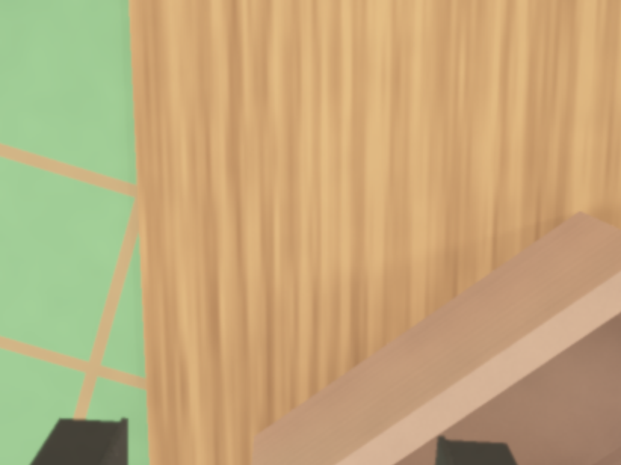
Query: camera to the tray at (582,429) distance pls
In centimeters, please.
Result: about 21.3 centimeters
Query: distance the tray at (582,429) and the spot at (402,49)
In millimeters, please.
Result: about 111 millimeters
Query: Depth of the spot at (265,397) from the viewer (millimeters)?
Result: about 211 millimeters
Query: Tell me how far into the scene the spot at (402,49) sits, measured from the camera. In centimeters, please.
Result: about 19.5 centimeters
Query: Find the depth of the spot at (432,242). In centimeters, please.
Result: about 20.4 centimeters
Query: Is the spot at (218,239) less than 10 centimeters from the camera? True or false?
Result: false
